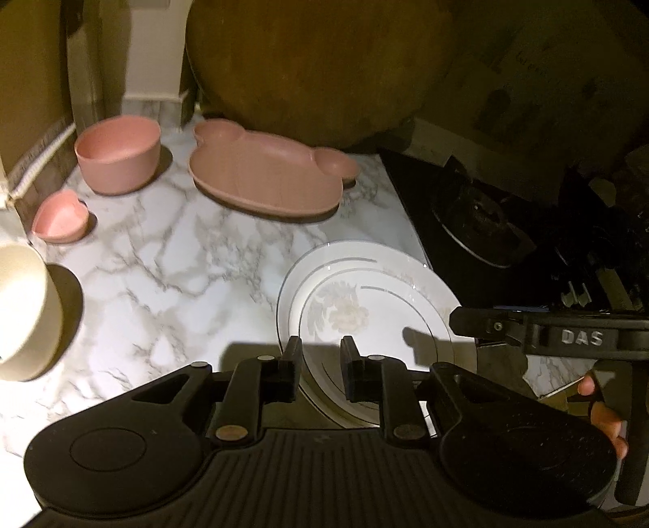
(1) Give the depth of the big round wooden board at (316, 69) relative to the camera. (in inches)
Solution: 14.1in.
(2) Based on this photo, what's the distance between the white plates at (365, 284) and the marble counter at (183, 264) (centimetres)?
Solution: 17.8cm.
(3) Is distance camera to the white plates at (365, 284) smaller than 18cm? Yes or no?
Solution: No.
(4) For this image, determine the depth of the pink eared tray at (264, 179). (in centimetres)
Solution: 38.2cm.
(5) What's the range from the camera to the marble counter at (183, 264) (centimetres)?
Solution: 26.7cm.
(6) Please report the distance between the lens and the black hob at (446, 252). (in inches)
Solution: 15.8in.
